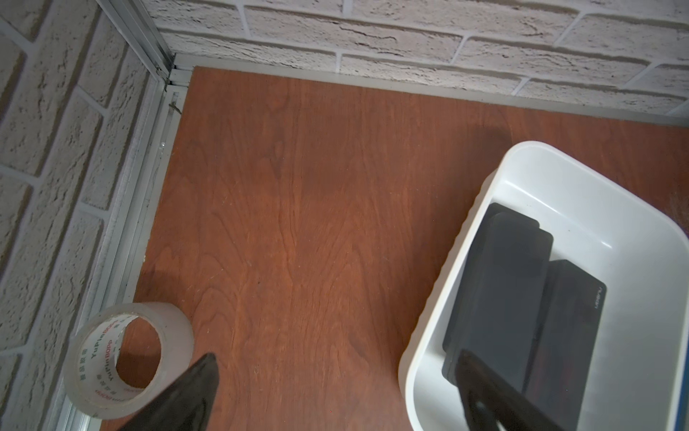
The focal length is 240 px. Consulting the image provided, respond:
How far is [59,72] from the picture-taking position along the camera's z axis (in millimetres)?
268

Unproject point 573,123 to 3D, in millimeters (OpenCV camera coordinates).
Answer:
(393, -154, 404)

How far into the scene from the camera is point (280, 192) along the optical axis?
13.30 inches

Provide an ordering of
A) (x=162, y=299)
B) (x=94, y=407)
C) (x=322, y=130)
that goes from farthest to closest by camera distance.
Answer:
1. (x=322, y=130)
2. (x=162, y=299)
3. (x=94, y=407)

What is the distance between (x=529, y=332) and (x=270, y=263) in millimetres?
310

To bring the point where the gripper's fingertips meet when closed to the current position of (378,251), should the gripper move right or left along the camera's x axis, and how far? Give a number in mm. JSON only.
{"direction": "right", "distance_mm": 52}

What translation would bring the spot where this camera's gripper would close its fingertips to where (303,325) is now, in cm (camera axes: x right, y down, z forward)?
(-4.5, 7.1, 20.5)

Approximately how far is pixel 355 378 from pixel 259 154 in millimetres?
306

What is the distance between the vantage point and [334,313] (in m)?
0.305

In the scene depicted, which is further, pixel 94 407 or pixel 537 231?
pixel 537 231

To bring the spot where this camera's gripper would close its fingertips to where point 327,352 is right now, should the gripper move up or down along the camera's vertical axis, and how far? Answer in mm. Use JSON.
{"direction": "down", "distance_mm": 101}

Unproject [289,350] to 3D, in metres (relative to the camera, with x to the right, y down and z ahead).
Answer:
(-0.061, 0.148, 0.295)

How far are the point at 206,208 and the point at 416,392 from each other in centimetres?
34.0

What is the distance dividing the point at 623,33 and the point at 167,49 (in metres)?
0.691

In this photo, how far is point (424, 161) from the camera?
364 millimetres

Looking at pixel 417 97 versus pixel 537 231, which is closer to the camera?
pixel 537 231

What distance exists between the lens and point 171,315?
265 mm

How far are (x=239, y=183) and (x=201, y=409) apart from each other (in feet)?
0.961

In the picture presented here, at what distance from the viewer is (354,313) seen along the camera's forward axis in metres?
0.306

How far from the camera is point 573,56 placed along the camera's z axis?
374mm

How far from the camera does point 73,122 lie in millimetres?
287

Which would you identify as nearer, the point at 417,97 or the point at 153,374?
the point at 153,374

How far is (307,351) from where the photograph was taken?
0.975ft

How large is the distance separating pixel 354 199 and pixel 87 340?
323 mm

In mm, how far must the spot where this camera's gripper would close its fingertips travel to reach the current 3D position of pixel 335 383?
237

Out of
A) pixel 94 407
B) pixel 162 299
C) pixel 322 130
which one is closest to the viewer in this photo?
pixel 94 407

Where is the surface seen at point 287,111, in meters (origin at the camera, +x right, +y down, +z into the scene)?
(-0.080, -0.157, 0.371)
